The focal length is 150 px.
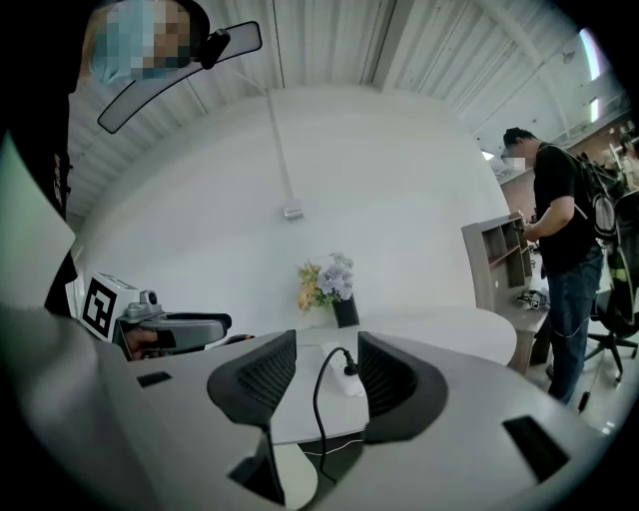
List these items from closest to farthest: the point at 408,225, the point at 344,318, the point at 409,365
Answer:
the point at 409,365, the point at 344,318, the point at 408,225

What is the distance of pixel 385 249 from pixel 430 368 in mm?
765

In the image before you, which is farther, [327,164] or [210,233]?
[327,164]

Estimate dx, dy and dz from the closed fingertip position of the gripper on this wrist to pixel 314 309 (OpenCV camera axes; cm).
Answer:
(-2.7, 21.4, 59.0)

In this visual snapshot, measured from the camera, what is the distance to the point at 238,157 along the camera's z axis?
31.20 inches

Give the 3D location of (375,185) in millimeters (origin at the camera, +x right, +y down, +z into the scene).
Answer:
(315, -399, 797)

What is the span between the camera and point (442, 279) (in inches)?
29.13

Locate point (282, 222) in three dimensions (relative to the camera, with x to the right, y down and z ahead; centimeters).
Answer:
(-19.9, -16.4, 74.6)

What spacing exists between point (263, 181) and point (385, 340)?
35.90 inches

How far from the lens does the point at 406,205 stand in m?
0.789

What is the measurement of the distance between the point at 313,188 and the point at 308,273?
483 mm

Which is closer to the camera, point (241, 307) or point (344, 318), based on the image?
point (344, 318)

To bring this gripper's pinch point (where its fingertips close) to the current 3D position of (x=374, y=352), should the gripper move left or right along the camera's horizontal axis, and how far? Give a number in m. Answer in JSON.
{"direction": "right", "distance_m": 0.040}

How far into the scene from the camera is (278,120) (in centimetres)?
84.7

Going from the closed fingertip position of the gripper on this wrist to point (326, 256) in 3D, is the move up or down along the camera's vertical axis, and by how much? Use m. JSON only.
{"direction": "up", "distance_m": 0.039}

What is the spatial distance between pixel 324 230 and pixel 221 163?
0.817 meters

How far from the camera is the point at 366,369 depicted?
86mm

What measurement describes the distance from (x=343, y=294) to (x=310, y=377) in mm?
267

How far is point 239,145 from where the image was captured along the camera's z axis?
806mm

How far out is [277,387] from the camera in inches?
2.82

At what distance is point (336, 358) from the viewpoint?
34.1cm

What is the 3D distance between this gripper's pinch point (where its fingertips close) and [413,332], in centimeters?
46.7

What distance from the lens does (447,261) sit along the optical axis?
75.6 centimetres

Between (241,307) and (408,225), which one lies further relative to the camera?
(408,225)

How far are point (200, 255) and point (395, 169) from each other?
127.2 centimetres

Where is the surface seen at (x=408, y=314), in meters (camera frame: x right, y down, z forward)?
(0.359, 0.249, 0.543)

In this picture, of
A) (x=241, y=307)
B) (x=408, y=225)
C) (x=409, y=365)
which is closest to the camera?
(x=409, y=365)
